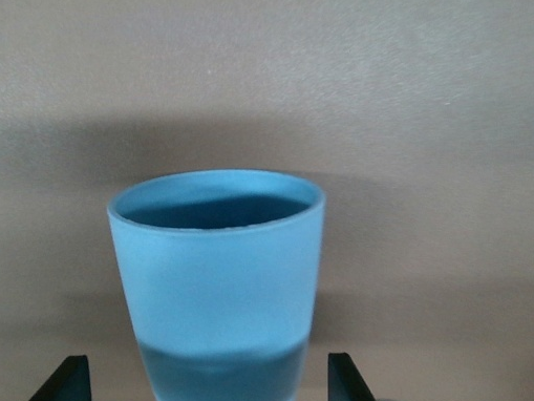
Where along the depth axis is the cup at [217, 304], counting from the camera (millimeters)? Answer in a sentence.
The cup at [217, 304] sits about 130 mm away.
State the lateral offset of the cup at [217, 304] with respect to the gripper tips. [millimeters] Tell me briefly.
About 4 mm right, I think.
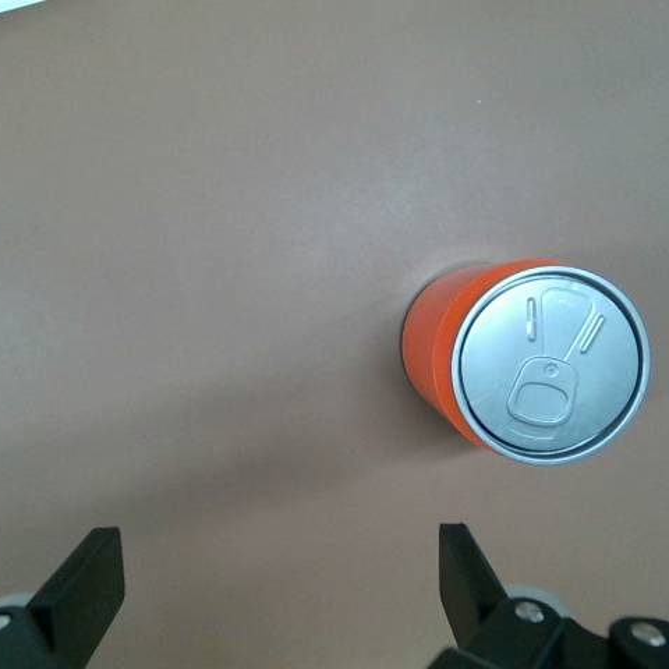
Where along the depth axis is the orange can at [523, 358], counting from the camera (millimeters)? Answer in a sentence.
The orange can at [523, 358] sits about 443 mm away.
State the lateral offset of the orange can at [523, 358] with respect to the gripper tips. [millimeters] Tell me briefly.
About 183 mm right, I think.
